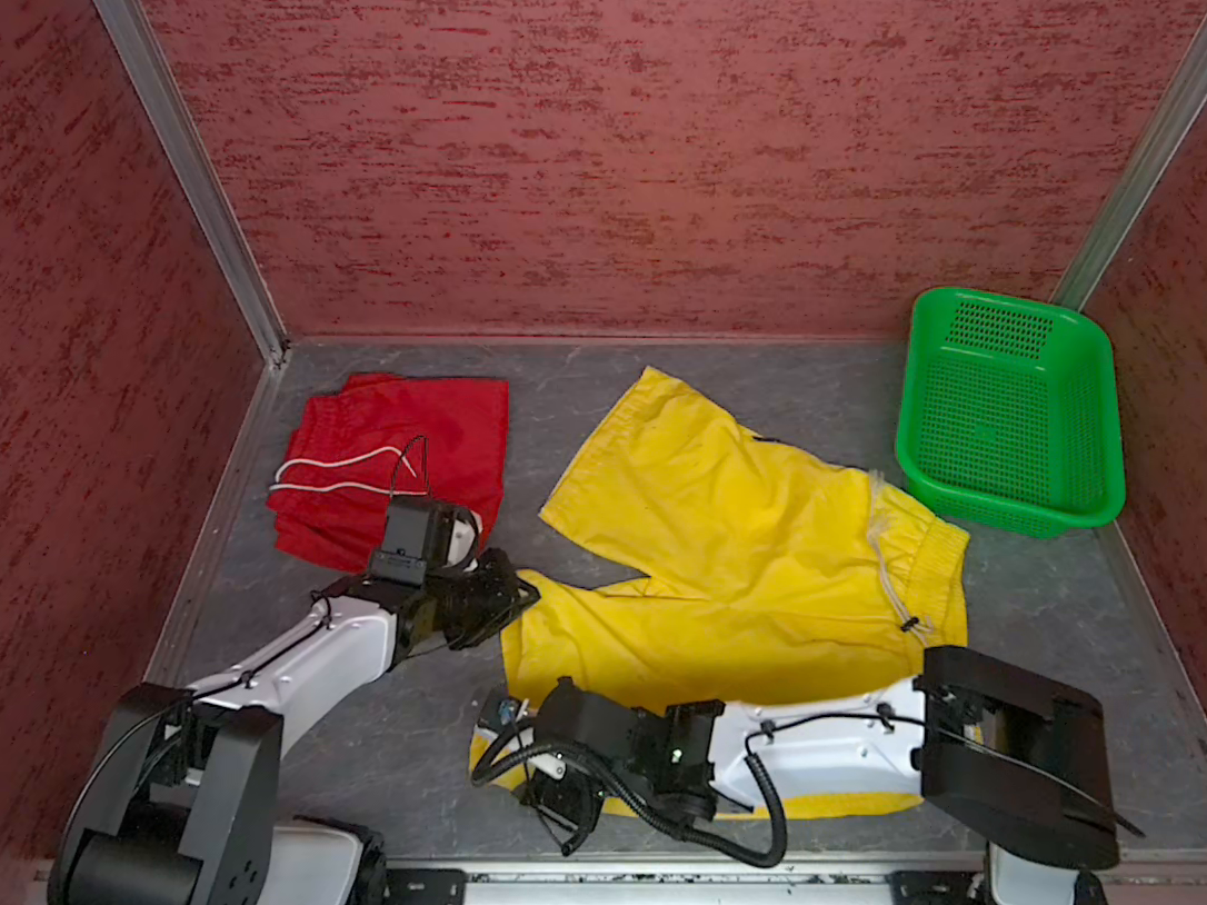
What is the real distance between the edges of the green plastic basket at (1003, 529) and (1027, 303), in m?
0.38
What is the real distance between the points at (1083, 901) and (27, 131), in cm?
123.3
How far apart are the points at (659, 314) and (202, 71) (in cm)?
67.0
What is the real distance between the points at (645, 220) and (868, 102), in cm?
31.4
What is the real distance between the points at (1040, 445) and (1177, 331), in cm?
21.6
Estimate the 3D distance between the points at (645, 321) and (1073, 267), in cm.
62.0
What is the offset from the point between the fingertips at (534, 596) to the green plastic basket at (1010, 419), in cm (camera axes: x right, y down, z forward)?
64.7, -19.8, 23.4
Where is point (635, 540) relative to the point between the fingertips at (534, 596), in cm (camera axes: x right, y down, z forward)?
11.5, -4.6, 11.0
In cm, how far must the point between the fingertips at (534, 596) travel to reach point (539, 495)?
18.4
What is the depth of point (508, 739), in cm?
68.0
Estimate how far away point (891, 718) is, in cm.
49.6
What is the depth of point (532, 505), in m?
1.03
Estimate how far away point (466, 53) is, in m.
0.92
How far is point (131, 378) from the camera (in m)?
0.92
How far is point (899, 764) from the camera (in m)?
0.49
